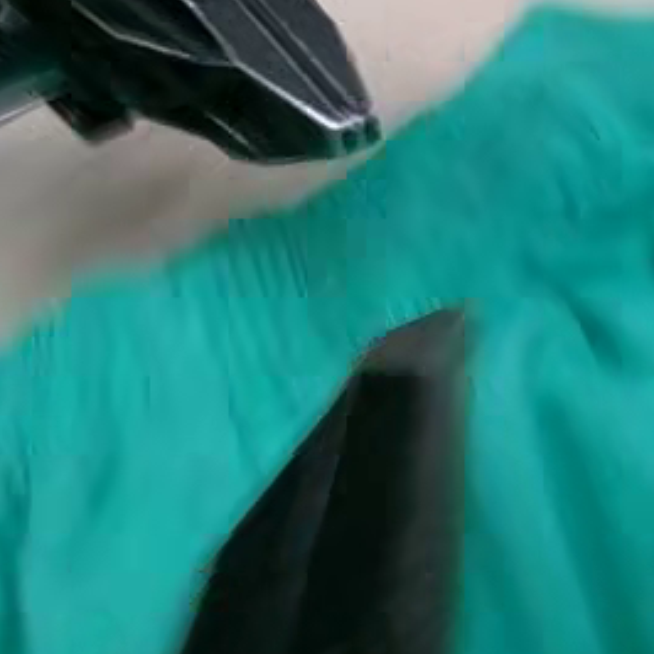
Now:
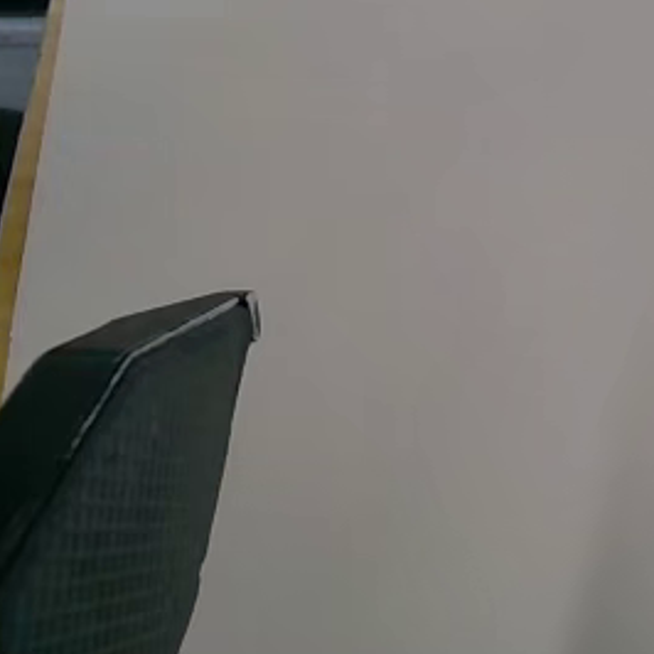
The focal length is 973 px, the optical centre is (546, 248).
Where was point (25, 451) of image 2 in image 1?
on the gripper
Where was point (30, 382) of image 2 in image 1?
on the gripper
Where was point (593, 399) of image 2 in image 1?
hidden
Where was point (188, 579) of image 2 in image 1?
on the gripper
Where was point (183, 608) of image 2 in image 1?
on the gripper
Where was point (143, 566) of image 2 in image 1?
on the gripper
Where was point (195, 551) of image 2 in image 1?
on the gripper
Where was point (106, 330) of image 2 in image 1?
on the gripper
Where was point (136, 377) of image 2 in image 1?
on the gripper
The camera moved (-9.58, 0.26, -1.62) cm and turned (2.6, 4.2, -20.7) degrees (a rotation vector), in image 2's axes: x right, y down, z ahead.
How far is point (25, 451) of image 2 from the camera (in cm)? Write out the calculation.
Same point in image 1: it moves with the camera, so can't triangulate
Depth ≈ 6.3 cm
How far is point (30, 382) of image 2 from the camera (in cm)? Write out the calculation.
Same point in image 1: it moves with the camera, so can't triangulate
Depth ≈ 7.0 cm
